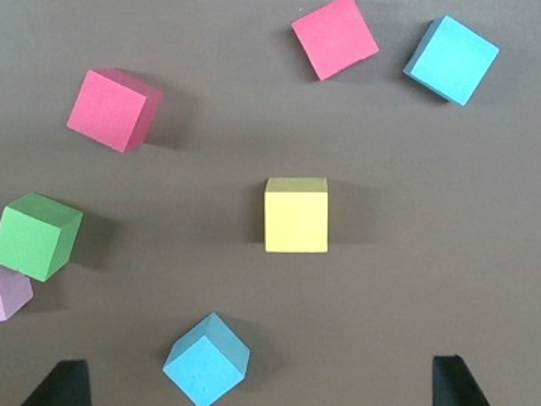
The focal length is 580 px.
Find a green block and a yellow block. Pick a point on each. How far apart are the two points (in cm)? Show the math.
Green block: pixel (38, 226), depth ≈ 56.1 cm
Yellow block: pixel (295, 202), depth ≈ 54.7 cm
Difference across the image ≈ 25.0 cm
Depth difference = 56.1 - 54.7 = 1.4 cm
Total distance = √(difference across the image² + depth difference²) = √(25.0² + 1.4²) = 25.0 cm
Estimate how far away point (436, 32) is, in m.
0.522
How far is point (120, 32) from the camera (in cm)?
58.9
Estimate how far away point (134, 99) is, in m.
0.537
